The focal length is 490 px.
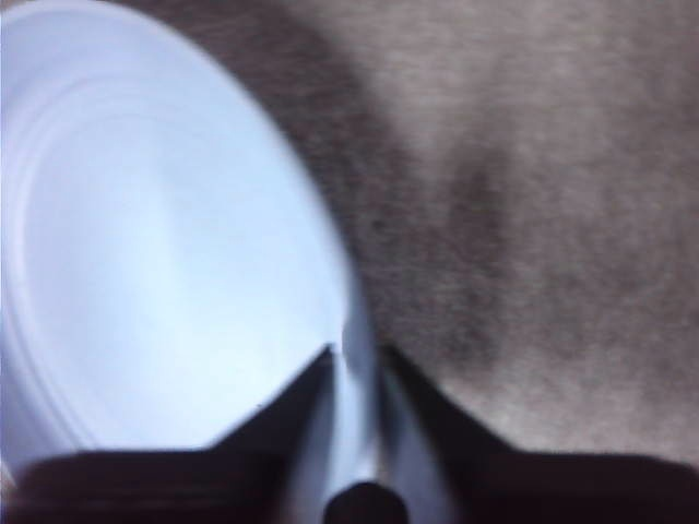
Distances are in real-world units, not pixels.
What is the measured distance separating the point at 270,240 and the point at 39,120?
0.319 ft

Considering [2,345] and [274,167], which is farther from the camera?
[2,345]

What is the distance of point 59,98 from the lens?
0.538ft

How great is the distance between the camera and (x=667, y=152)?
0.101m

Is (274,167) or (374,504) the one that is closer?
(374,504)

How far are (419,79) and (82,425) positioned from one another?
0.173 meters

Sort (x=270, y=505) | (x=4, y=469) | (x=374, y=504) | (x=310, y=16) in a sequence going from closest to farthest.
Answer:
1. (x=270, y=505)
2. (x=374, y=504)
3. (x=310, y=16)
4. (x=4, y=469)

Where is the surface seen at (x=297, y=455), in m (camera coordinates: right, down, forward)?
(-0.010, 0.031, 0.079)

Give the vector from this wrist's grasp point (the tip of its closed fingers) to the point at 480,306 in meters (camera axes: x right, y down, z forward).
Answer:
(0.030, -0.018, 0.004)

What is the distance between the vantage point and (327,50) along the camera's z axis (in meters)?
0.130

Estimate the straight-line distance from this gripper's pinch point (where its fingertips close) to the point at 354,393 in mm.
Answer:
20

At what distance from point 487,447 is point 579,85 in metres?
0.077

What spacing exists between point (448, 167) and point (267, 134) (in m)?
0.053

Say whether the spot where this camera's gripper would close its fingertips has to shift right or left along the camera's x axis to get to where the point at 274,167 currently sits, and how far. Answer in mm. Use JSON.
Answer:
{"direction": "left", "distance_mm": 25}

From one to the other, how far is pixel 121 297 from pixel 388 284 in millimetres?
94

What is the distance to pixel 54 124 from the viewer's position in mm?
167

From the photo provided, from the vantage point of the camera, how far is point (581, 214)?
111 millimetres

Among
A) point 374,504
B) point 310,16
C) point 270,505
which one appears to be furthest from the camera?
point 310,16

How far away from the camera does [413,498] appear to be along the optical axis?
90 millimetres

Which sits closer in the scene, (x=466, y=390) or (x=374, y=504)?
(x=374, y=504)

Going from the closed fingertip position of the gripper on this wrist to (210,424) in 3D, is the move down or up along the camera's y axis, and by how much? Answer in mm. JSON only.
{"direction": "down", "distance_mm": 25}

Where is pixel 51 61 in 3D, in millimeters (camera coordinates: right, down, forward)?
(-100, -65, 161)

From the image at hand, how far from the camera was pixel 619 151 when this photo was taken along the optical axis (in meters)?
0.105

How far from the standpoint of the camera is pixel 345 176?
0.136 metres

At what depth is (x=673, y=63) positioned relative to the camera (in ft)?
0.318

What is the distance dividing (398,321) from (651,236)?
0.214ft

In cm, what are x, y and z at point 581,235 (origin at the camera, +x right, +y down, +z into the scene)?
(5.1, -0.6, 11.2)
